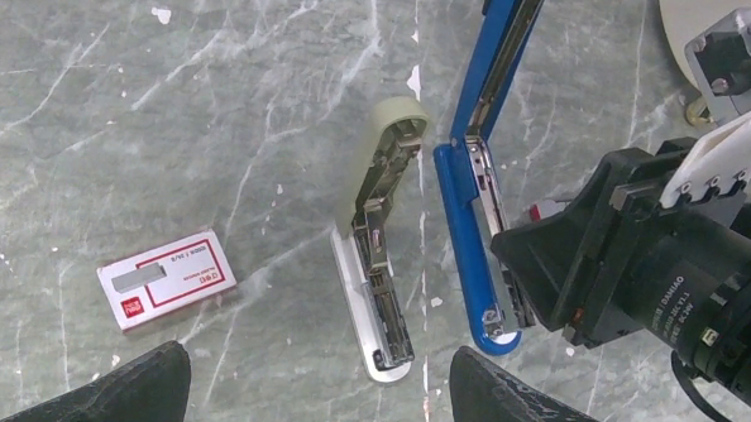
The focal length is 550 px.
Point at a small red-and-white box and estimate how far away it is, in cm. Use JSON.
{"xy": [167, 277], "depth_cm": 30.8}
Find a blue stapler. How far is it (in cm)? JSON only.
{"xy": [462, 236], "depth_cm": 37.9}
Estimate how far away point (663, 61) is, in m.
0.483
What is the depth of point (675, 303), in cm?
23.2
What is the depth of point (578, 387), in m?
0.397
